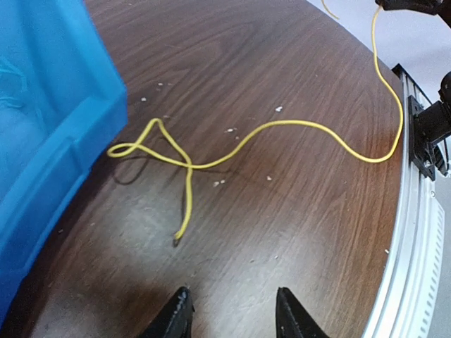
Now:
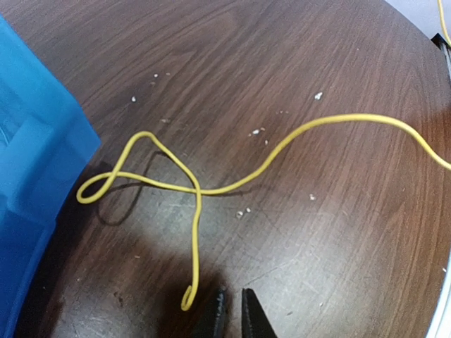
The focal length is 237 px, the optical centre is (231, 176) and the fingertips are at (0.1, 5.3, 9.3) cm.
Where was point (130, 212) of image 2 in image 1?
[138, 176]
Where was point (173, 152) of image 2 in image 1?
[172, 137]
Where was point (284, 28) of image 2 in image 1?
[257, 56]
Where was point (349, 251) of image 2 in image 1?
[298, 219]
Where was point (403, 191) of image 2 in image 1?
[345, 183]
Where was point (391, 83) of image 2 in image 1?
[342, 103]
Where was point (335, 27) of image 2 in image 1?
[299, 58]
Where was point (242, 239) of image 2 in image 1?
[218, 200]
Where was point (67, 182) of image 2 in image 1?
[103, 144]
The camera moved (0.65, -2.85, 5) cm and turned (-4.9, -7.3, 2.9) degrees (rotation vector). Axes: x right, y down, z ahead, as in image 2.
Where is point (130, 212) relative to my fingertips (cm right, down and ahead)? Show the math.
In image 1: (138, 176)
Lens distortion: small
Corrected for the turn = (138, 176) rotated by (4.9, 7.3, -2.9) degrees = (171, 160)
Shift in y = 160 - 212 = -52 px
Pixels from centre = 160 - 176 = -16 px
Depth = (focal length * move down - pixels from centre * move ahead) / shift = (237 * (-2.85) - (-16) * 5) / (-52) = (-675.45 - (-80)) / (-52) = -595.45 / (-52) = 11.5 cm
Right of the camera ~ -5.2 cm
Down from the camera ~ 1.9 cm
From the fingertips = (right, down, depth) - fingertips = (-5.2, 1.9, 11.5) - (0.1, 5.3, 9.3) = (-5.3, -3.4, 2.2) cm
Between the fingers? no
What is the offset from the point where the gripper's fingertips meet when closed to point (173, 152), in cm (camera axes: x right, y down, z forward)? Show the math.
In image 1: (172, 137)
Lens distortion: small
Corrected for the turn = (172, 137) rotated by (4.9, 7.3, -2.9) degrees = (200, 119)
Shift in y = 119 - 152 = -33 px
Pixels from centre = 119 - 176 = -57 px
Depth = (focal length * move down - pixels from centre * move ahead) / shift = (237 * (-2.85) - (-57) * 5) / (-33) = (-675.45 - (-285)) / (-33) = -390.45 / (-33) = 11.8 cm
Right of the camera = (x - centre x) * depth / focal length = (173 - 231) * 11.8 / 237 = -2.9 cm
Down from the camera = (y - centre y) * depth / focal length = (152 - 176) * 11.8 / 237 = -1.2 cm
From the fingertips = (right, down, depth) - fingertips = (-2.9, -1.2, 11.8) - (0.1, 5.3, 9.3) = (-3.0, -6.5, 2.5) cm
Between the fingers? no
